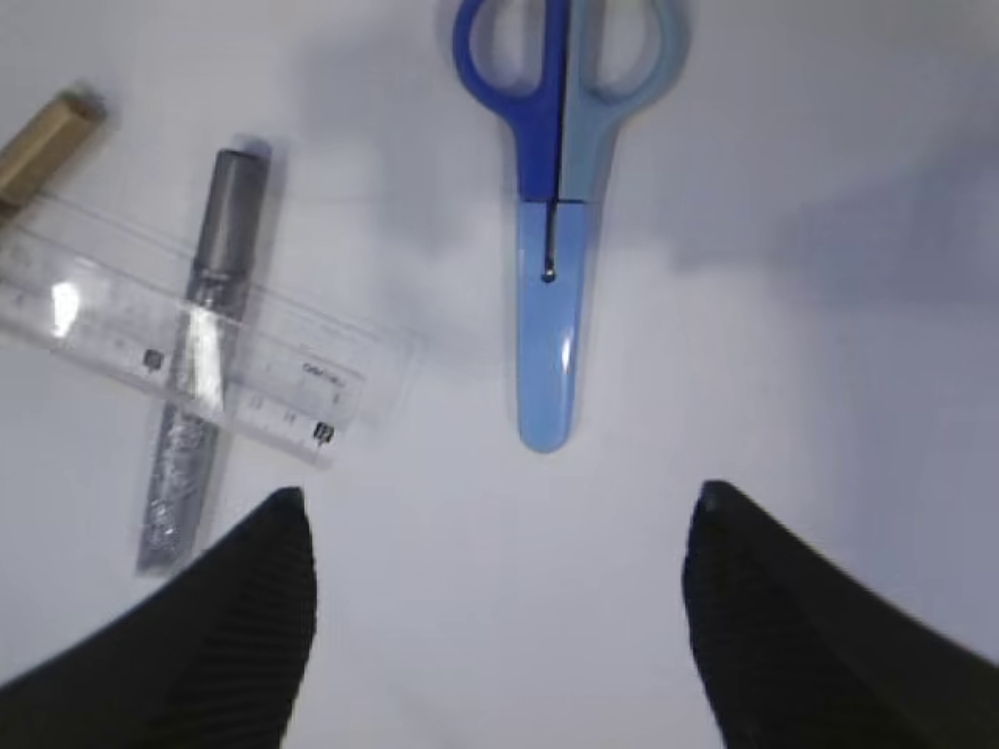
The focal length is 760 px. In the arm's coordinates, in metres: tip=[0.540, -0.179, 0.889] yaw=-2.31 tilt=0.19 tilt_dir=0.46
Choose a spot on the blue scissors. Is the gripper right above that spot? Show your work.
Blue scissors: at (556, 233)
Going straight down, the gripper lands at: (548, 328)
Offset right in the picture: about 0.001 m
Offset up in the picture: about 0.025 m
Picture right, in the arm's axes = (cos(yaw), sin(yaw)) = (cos(-2.31), sin(-2.31)) = (-0.674, -0.739)
Picture up, in the arm's axes = (-sin(yaw), cos(yaw)) = (0.739, -0.674)
Move = offset right * picture right + offset up * picture up = 0.001 * (-0.674, -0.739) + 0.025 * (0.739, -0.674) = (0.018, -0.018) m
New position = tip + move = (0.540, -0.179) + (0.018, -0.018) = (0.558, -0.197) m
Length of the move = sqrt(0.018^2 + (-0.018)^2) = 0.025 m
Lined up (within 0.02 m)? 0.025 >= 0.02, so no
